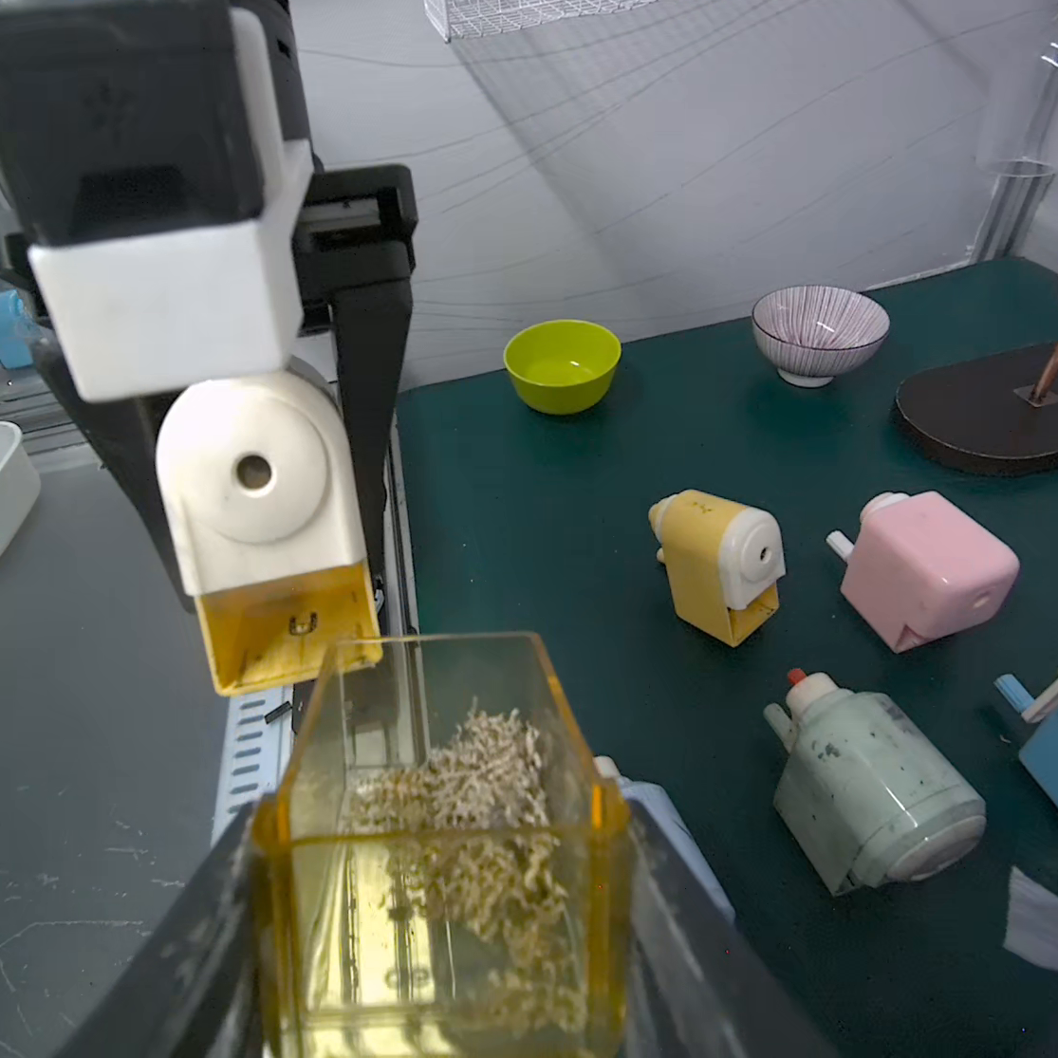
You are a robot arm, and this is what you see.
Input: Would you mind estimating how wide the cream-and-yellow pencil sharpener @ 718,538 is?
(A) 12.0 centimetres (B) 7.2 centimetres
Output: B
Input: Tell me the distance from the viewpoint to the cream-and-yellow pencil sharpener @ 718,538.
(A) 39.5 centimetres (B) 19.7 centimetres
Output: A
